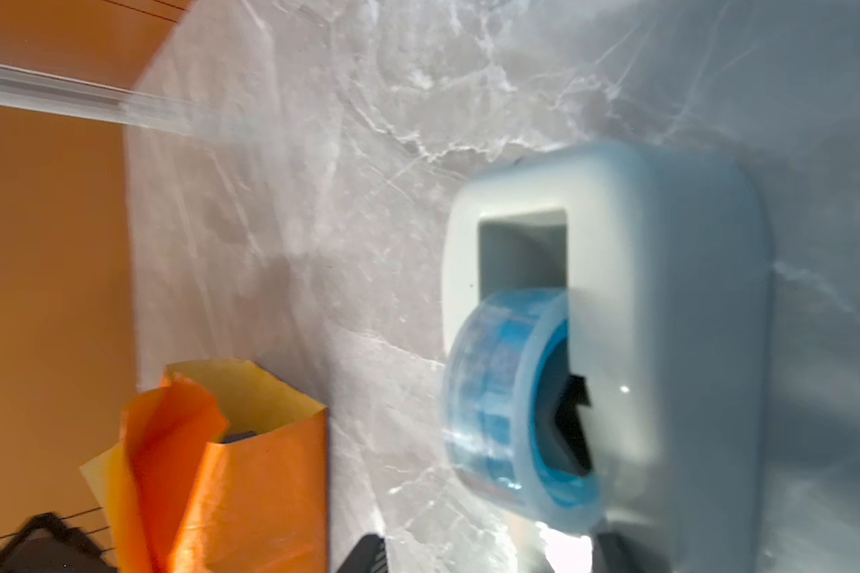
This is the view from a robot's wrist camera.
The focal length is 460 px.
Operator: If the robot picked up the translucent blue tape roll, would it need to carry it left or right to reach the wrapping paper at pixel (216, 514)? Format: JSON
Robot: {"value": "left"}
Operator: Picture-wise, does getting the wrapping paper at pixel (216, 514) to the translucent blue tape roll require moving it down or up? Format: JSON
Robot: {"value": "up"}
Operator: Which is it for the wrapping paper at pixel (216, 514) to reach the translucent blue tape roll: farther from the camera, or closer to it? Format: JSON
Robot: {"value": "closer"}
